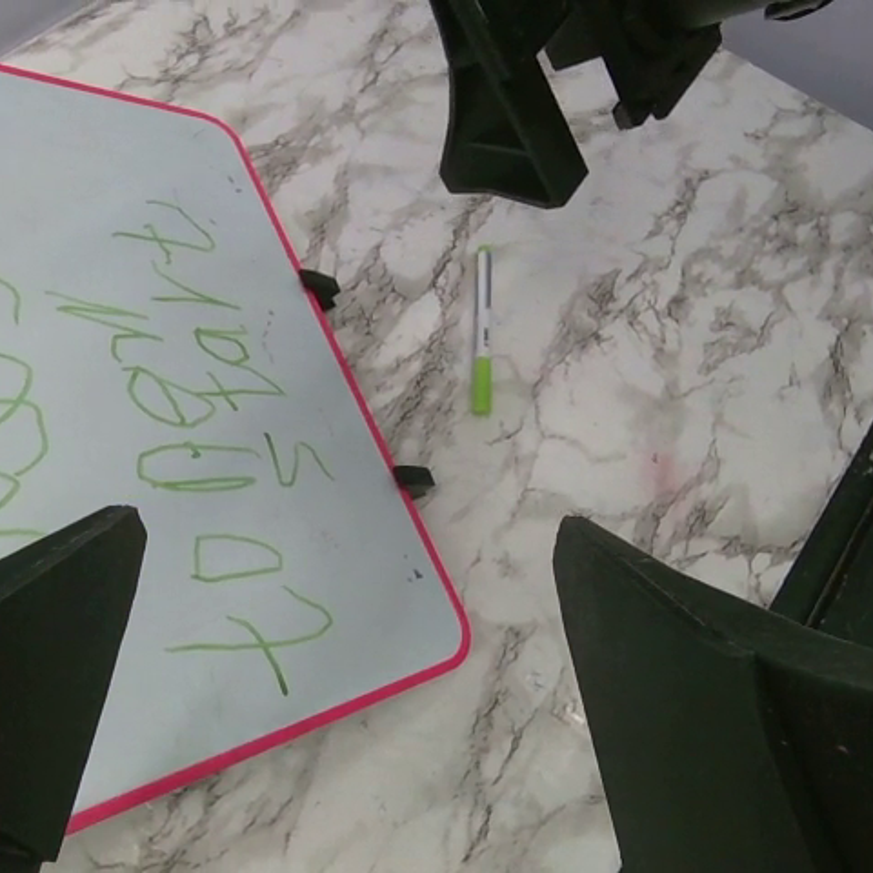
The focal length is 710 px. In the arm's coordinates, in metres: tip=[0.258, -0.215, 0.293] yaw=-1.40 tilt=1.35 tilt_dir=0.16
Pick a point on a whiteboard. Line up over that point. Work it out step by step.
Whiteboard: pixel (51, 319)
Spot straight below the gripper: (328, 684)
Offset right in the image ≈ -0.142 m
Offset up in the image ≈ 0.165 m
Image right, in the arm's axes = (cos(yaw), sin(yaw)) = (cos(-1.40), sin(-1.40)) = (0.170, -0.985)
Image up, in the arm's axes = (-sin(yaw), cos(yaw)) = (0.985, 0.170)
Move = offset right × image right + offset up × image up = -0.142 × (0.170, -0.985) + 0.165 × (0.985, 0.170) = (0.138, 0.168) m
Goal = tip + move = (0.258, -0.215) + (0.138, 0.168) = (0.396, -0.047) m
Length of the move = √(0.138² + 0.168²) = 0.217 m
Already lined up (within 0.02 m)? 0.217 ≥ 0.02, so no
